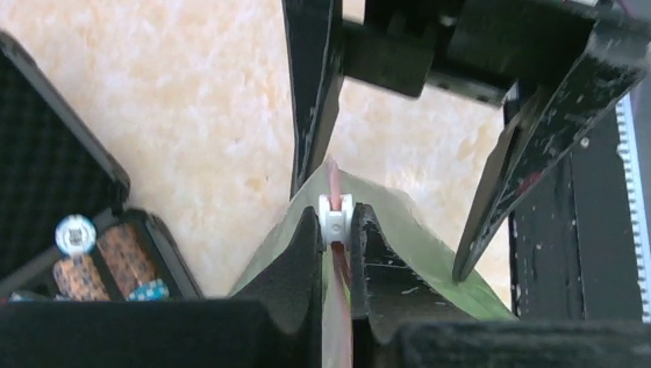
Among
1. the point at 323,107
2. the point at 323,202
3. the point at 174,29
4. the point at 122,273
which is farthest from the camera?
the point at 174,29

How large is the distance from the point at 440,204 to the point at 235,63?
0.304 metres

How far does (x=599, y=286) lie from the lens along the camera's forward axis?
48.3cm

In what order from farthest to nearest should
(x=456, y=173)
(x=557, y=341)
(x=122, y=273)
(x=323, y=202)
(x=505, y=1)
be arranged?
(x=456, y=173) → (x=122, y=273) → (x=505, y=1) → (x=323, y=202) → (x=557, y=341)

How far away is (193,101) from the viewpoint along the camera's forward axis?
616 millimetres

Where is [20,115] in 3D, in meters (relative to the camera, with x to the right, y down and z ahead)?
(-0.302, -0.068, 0.501)

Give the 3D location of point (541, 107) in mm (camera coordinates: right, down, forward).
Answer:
(79, -28, 179)

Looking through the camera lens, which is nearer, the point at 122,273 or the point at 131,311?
the point at 131,311

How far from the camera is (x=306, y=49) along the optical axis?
0.190 metres

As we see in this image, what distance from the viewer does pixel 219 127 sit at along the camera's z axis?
0.600 metres

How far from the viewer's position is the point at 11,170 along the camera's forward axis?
514 millimetres

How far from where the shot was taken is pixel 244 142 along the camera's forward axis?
589mm

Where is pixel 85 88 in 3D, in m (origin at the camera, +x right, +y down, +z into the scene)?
(-0.308, -0.123, 0.646)

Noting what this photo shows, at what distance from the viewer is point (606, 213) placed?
499mm

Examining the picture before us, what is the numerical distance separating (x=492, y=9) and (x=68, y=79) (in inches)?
24.92

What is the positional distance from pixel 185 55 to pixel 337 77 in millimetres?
467

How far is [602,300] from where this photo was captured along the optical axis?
0.479 metres

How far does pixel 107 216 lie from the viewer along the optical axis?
1.741ft

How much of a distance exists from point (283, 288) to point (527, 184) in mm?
138

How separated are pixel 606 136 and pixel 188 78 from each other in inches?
19.19

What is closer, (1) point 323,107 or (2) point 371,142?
(1) point 323,107

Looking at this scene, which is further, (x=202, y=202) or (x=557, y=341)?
(x=202, y=202)

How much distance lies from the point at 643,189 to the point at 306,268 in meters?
0.521
